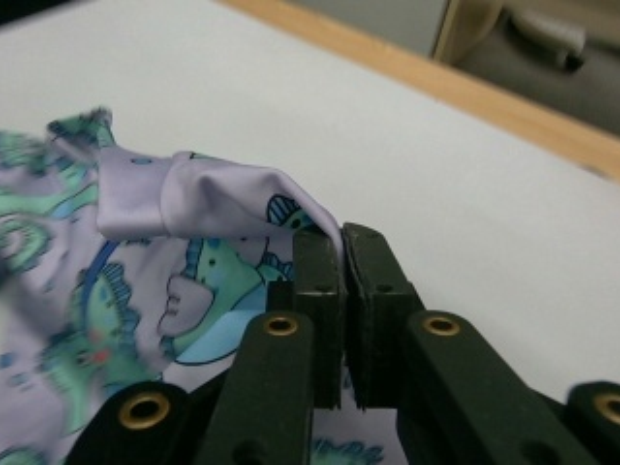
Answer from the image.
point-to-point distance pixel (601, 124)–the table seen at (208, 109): 58.4 inches
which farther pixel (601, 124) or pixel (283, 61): Pixel (601, 124)
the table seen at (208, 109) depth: 14.3 inches
